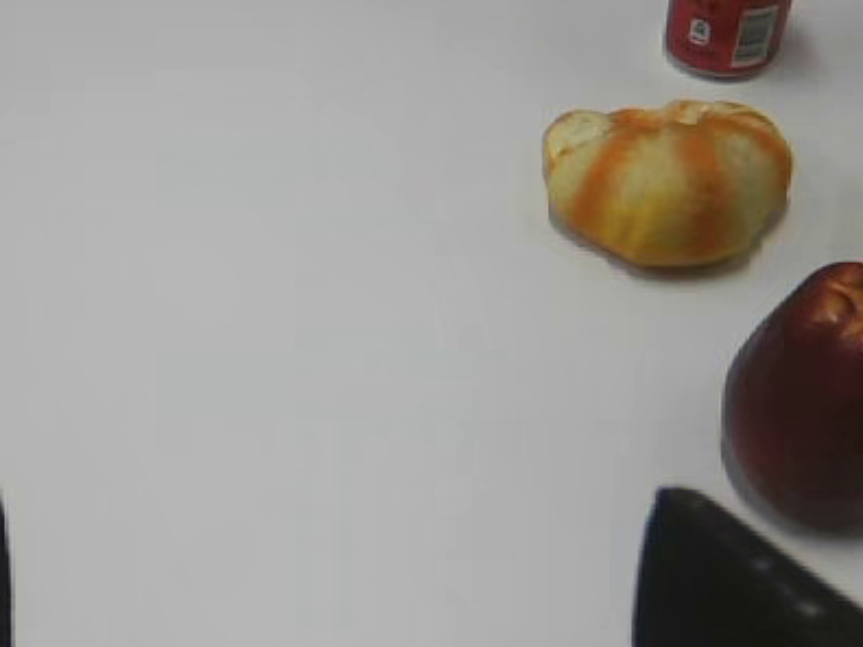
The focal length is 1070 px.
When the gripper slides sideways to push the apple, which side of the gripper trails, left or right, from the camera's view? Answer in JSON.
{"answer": "left"}

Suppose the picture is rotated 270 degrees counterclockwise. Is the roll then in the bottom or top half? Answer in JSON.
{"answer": "bottom"}

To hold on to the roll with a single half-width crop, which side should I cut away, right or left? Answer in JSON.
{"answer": "left"}

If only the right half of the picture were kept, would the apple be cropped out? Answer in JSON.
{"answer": "no"}

